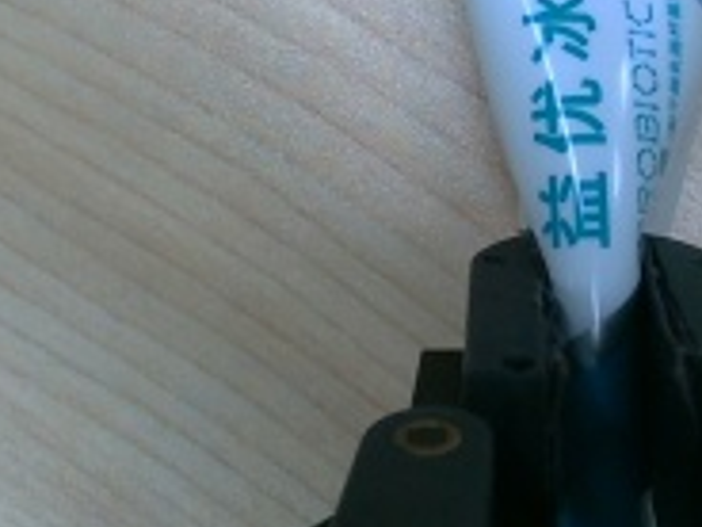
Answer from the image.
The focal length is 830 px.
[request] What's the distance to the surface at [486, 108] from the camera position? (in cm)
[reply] 12.2 cm
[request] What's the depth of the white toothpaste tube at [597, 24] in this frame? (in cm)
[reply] 8.4 cm
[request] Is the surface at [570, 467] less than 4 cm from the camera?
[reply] no
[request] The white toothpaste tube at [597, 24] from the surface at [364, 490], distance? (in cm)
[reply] 5.3 cm
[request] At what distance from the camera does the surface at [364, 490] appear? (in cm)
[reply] 6.4 cm
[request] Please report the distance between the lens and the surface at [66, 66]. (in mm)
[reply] 133 mm
